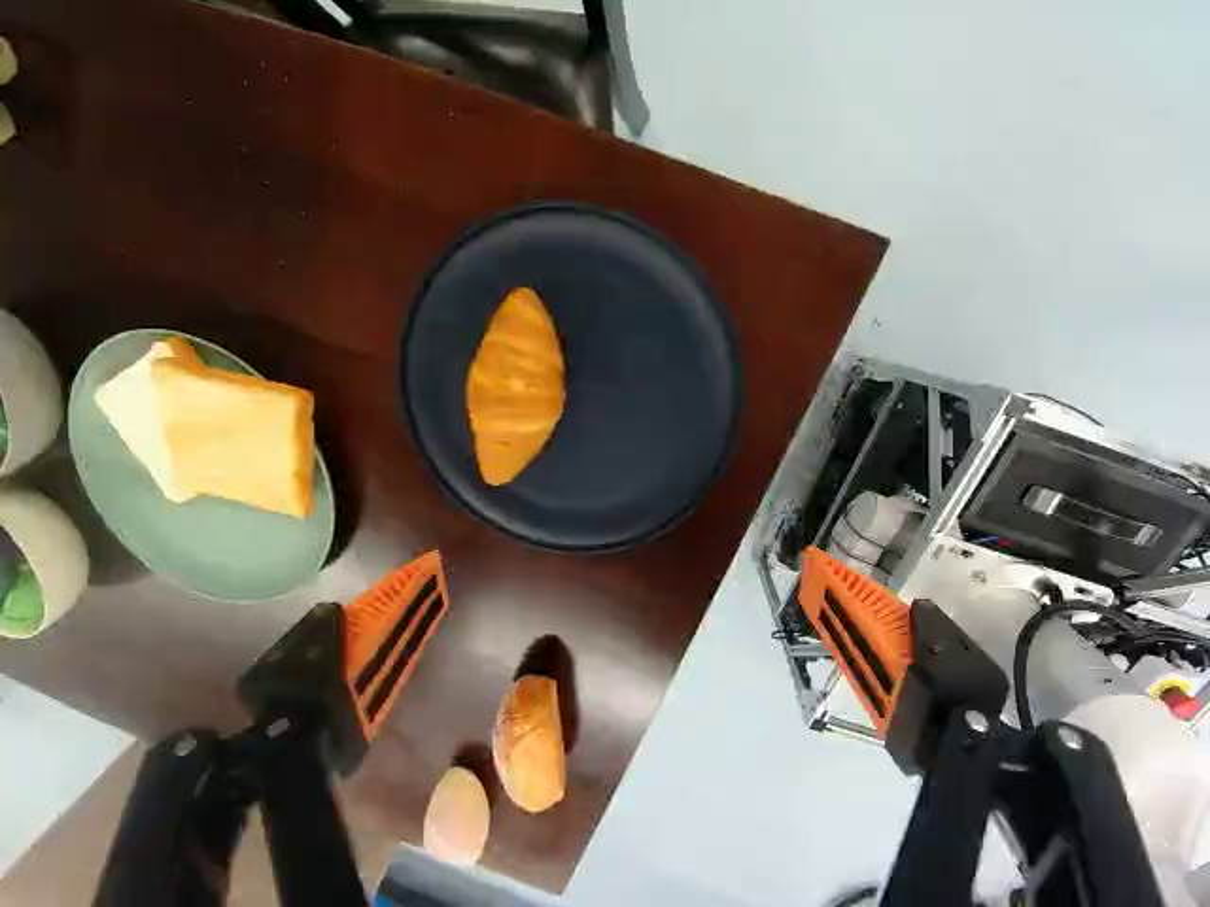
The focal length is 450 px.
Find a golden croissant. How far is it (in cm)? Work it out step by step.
Pixel: (515, 378)
Endpoints: (507, 294), (522, 470)
Apparent size = sqrt((522 - 507)^2 + (470 - 294)^2) = 177 px
Physical size: about 12.1 cm
Depth = focal length * physical size / apparent size = 450 * 12.1 / 177 = 30.8 cm
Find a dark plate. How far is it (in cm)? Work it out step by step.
Pixel: (636, 448)
Endpoints: (416, 299), (727, 454)
Apparent size = sqrt((727 - 416)^2 + (454 - 299)^2) = 347 px
Physical size: about 25.1 cm
Depth = focal length * physical size / apparent size = 450 * 25.1 / 347 = 32.6 cm
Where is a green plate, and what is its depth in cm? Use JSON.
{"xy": [233, 552], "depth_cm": 42.7}
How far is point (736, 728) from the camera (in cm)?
134.0
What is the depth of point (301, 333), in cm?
35.5
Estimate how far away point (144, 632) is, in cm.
48.9
